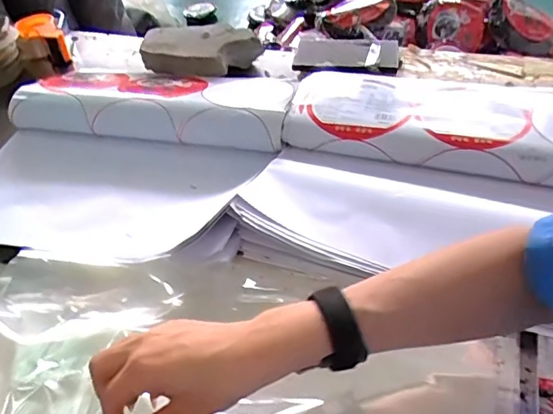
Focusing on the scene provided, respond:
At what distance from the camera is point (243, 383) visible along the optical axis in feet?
1.18

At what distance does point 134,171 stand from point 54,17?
525mm

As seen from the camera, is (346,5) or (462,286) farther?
(346,5)

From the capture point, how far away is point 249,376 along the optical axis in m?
0.36

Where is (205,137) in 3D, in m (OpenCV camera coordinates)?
(-0.108, -0.106, 0.778)

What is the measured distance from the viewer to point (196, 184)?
2.674 feet

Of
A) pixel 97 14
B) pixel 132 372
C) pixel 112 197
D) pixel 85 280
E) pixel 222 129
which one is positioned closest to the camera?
pixel 132 372

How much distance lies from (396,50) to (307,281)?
492mm

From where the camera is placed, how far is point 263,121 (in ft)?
2.48

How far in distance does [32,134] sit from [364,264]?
59.8 centimetres

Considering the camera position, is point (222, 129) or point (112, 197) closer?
point (112, 197)

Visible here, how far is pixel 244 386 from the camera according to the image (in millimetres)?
360

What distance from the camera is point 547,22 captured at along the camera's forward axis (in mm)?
1223

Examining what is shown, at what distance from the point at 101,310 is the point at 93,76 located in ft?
1.68

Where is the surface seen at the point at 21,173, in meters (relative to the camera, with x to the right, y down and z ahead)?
(-0.391, -0.052, 0.781)

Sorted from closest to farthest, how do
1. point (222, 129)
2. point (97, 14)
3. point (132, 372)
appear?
point (132, 372), point (222, 129), point (97, 14)

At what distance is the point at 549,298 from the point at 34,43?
1051mm

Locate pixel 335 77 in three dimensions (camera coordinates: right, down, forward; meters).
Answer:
(0.098, -0.215, 0.848)

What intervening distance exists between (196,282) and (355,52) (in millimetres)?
538

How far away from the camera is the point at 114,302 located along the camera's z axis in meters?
0.58

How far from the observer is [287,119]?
0.75m

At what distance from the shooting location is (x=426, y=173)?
0.71 meters

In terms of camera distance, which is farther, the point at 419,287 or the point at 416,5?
the point at 416,5
